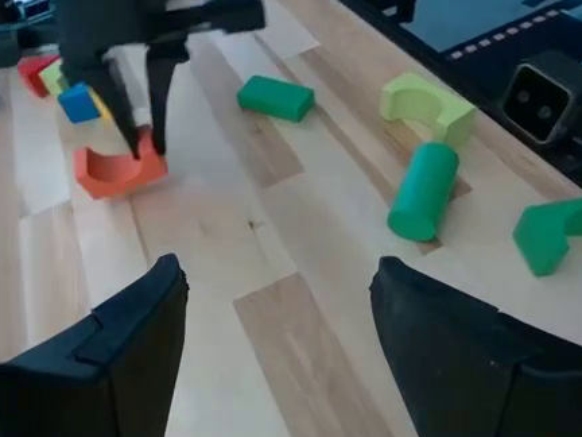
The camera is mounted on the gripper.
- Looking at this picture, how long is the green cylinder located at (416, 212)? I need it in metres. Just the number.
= 0.066
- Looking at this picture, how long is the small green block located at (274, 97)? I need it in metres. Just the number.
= 0.063
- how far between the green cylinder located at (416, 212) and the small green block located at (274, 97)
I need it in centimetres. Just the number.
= 15.9
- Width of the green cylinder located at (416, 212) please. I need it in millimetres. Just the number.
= 28
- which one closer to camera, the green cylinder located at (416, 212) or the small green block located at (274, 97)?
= green cylinder
